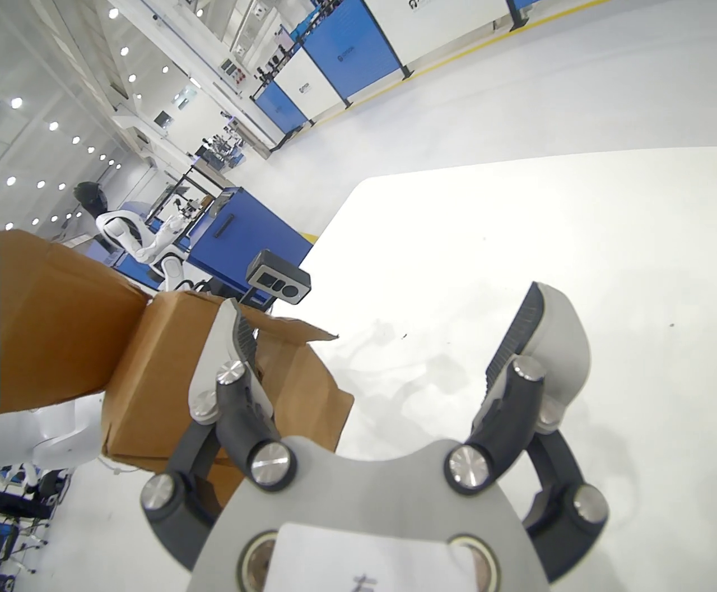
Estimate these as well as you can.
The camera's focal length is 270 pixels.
[request] More than 0.93 meters between the camera and the surface at x=398, y=203? Write 1 for yes and 0 for no.
[reply] 0
[request] In the actual world, the surface at x=461, y=73 is how far from the surface at x=464, y=308, in m?
[reply] About 3.07 meters.
[request] At what distance from the camera does the surface at x=457, y=24 appear, in m?
[reply] About 2.61 meters.
